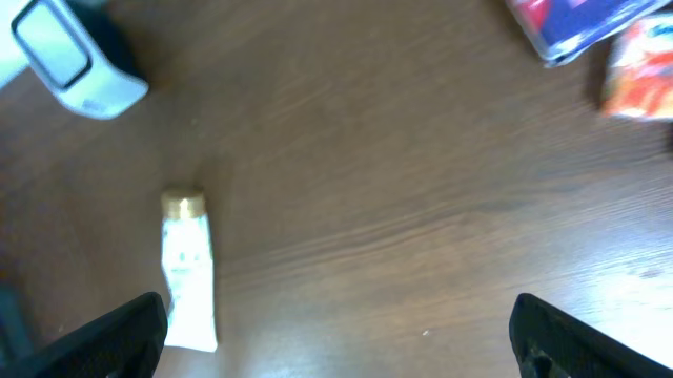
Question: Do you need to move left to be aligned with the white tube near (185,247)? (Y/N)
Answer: Y

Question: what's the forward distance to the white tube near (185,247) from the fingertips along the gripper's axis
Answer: About 273 mm

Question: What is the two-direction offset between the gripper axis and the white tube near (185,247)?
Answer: Left 181 mm; down 166 mm

